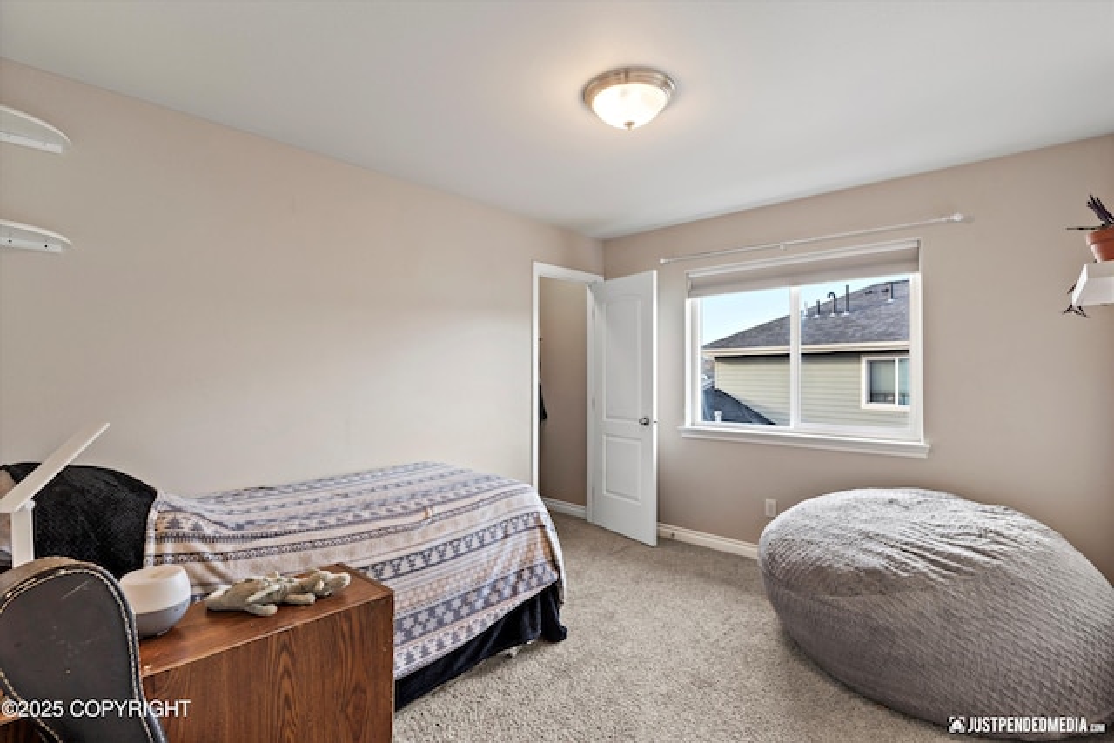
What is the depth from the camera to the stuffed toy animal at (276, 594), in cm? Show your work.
Edge pixels: (205, 605), (350, 582)
Real size across the line of sight ~ 39.4 cm
Apparent size = sqrt((350 - 205)**2 + (605 - 582)**2) = 147 px
Focal length ~ 510 px
Depth = focal length * real size / apparent size = 510 * 39.4 / 147 = 136.7 cm
